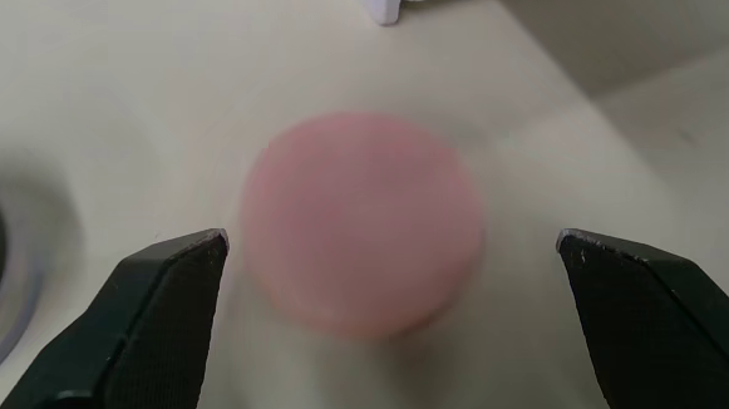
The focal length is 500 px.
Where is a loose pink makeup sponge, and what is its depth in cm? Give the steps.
Pixel: (360, 223)
Opposite edges: (241, 220), (483, 230)
Apparent size = √((483 − 241)² + (230 − 220)²) = 242 px
Real size ≈ 5.3 cm
Distance from the camera = focal length × real size ÷ apparent size = 500 × 5.3 ÷ 242 = 11.0 cm
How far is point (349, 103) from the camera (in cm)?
13.2
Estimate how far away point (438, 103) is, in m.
0.135
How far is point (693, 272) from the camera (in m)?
0.071
